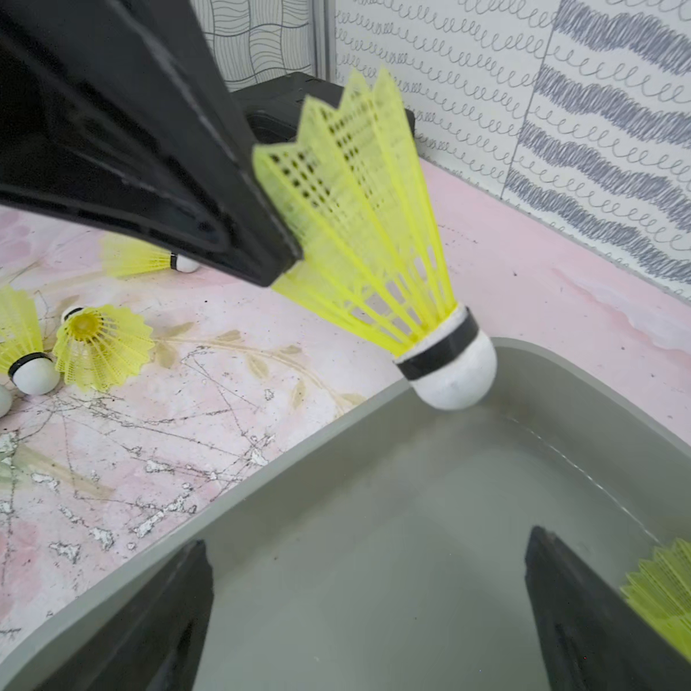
Determine the axial distance between the fingertips and the shuttlecock at (342,181). (Unit: cm) Roughly is fine. Say it as you would aloud.
=> Three centimetres.
The gripper tips — how far from the shallow grey plastic storage box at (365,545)? (Unit: cm) Roughly is fine. Say it as you would aloud.
=> Fifteen centimetres.
Do the fingers need to come up or go down in the wrist cam's view to aim at the shuttlecock at (342,181)?
=> Up.
